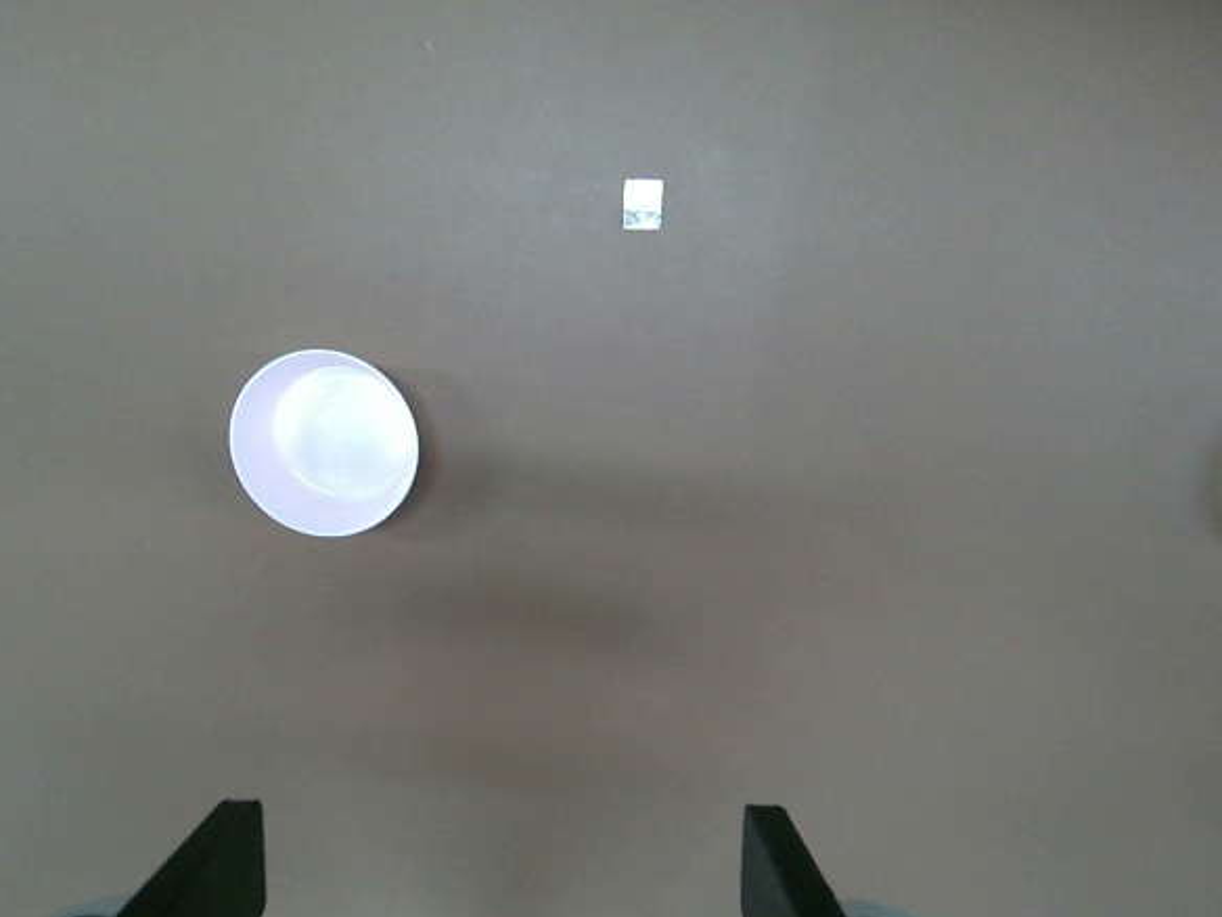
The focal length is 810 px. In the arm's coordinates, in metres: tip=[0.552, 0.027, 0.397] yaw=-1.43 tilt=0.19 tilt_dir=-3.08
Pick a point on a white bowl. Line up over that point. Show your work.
White bowl: pixel (323, 434)
Spot straight below the gripper: (551, 440)
Offset right in the picture ~ -0.158 m
Offset up in the picture ~ 0.007 m
Picture right, in the arm's axes = (cos(yaw), sin(yaw)) = (cos(-1.43), sin(-1.43)) = (0.140, -0.990)
Picture up, in the arm's axes = (-sin(yaw), cos(yaw)) = (0.990, 0.140)
Move = offset right * picture right + offset up * picture up = -0.158 * (0.140, -0.990) + 0.007 * (0.990, 0.140) = (-0.015, 0.157) m
Goal = tip + move = (0.552, 0.027) + (-0.015, 0.157) = (0.537, 0.184) m
Length of the move = sqrt((-0.015)**2 + 0.157**2) = 0.158 m
Already lined up (within 0.02 m)? 0.158 >= 0.02, so no
